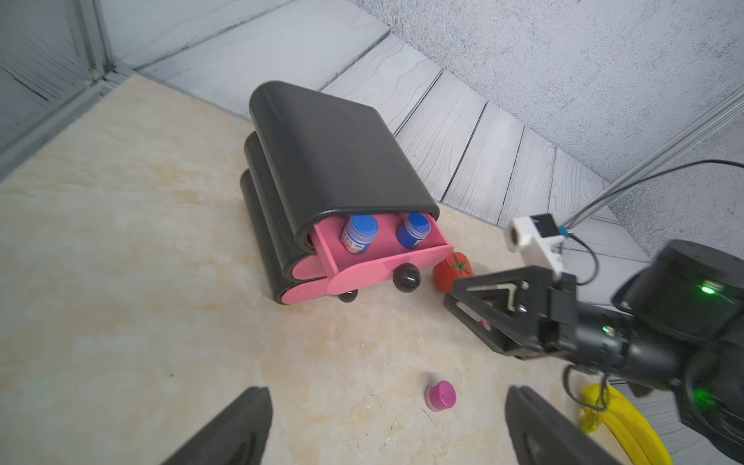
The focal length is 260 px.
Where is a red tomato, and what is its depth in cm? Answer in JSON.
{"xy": [453, 268], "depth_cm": 47.4}
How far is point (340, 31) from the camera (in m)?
0.441
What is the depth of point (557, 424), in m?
0.070
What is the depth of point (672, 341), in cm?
21.9
